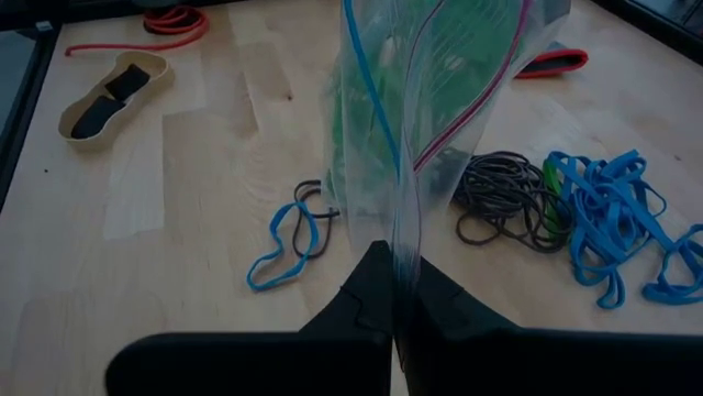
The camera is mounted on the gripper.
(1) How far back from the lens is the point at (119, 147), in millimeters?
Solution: ~316 mm.
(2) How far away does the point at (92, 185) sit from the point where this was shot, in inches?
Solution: ~11.4 in.
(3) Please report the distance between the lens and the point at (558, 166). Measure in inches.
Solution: ~11.2 in.
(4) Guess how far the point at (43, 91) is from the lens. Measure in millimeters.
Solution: ~366 mm.
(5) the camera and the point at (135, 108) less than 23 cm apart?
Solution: No.
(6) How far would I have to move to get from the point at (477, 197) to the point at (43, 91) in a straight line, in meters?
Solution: ~0.441 m.
